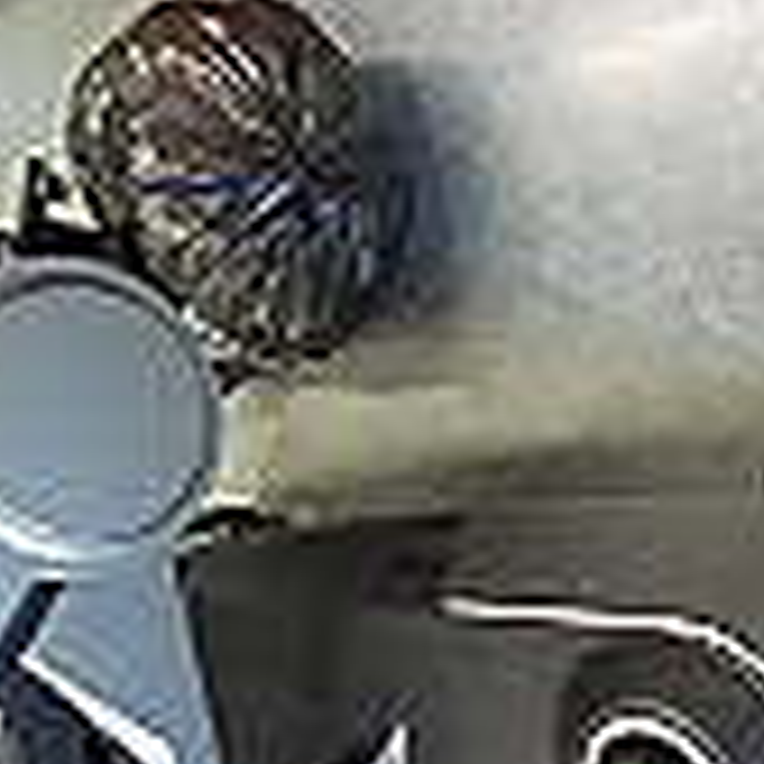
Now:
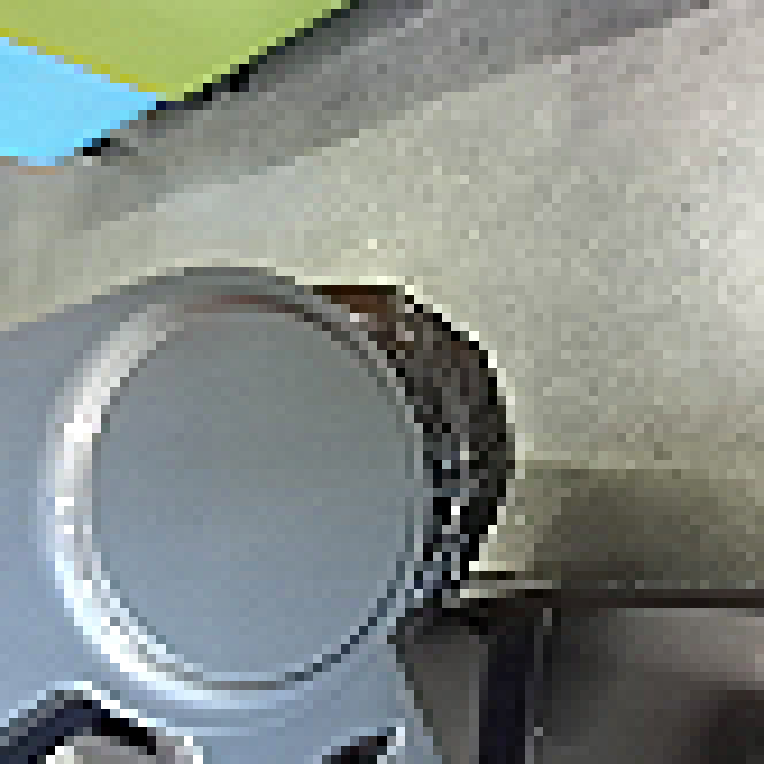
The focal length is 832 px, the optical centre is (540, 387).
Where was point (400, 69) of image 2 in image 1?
out of view
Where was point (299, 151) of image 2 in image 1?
out of view
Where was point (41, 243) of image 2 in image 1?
out of view
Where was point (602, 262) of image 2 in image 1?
hidden
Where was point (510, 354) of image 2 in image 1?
hidden
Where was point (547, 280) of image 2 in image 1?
hidden
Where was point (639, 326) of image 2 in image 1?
hidden
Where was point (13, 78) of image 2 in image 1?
out of view
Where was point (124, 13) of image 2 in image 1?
out of view
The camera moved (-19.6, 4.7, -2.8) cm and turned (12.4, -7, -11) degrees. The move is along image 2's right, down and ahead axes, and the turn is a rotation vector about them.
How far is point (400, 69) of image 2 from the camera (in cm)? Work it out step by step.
In image 1: out of view, so can't triangulate
Depth: about 112.2 cm
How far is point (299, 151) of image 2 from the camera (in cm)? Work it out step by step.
In image 1: out of view, so can't triangulate
Depth: about 127.1 cm
